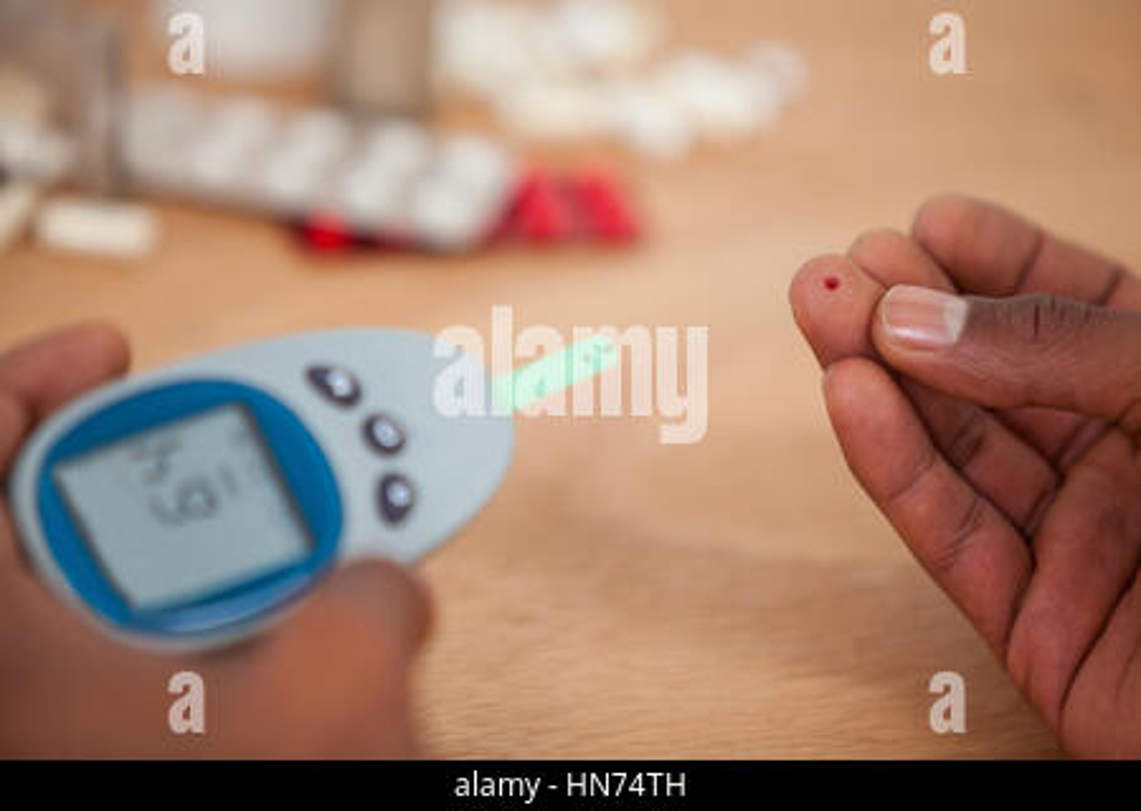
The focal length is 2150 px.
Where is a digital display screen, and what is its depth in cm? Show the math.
Pixel: (183, 508)
Endpoints: (72, 508), (295, 508)
Apparent size = 295 - 72 = 223 px
Real size: about 3.3 cm
Depth = focal length * real size / apparent size = 2150 * 3.3 / 223 = 31.8 cm
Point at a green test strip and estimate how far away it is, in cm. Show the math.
Pixel: (554, 373)
Endpoints: (495, 399), (614, 345)
Apparent size = sqrt((614 - 495)^2 + (399 - 345)^2) = 131 px
Real size: about 2.4 cm
Depth = focal length * real size / apparent size = 2150 * 2.4 / 131 = 39.4 cm
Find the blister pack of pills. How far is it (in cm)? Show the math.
Pixel: (320, 166)
Endpoints: (122, 130), (513, 196)
Apparent size = sqrt((513 - 122)^2 + (196 - 130)^2) = 397 px
Real size: about 8.2 cm
Depth = focal length * real size / apparent size = 2150 * 8.2 / 397 = 44.4 cm
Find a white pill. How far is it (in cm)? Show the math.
Pixel: (97, 226)
Endpoints: (36, 221), (155, 234)
Apparent size = sqrt((155 - 36)^2 + (234 - 221)^2) = 120 px
Real size: about 2.4 cm
Depth = focal length * real size / apparent size = 2150 * 2.4 / 120 = 43.0 cm
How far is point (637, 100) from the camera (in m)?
0.492
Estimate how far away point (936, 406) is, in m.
0.342
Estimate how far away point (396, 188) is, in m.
0.438
